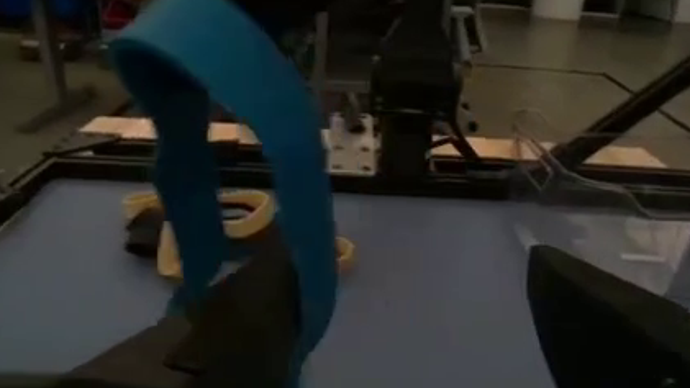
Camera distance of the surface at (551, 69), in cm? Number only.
380.7
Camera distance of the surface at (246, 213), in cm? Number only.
45.2
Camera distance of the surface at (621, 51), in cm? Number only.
445.0
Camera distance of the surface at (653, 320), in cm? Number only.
7.1
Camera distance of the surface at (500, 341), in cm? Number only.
36.9
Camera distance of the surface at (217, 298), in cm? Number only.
8.0
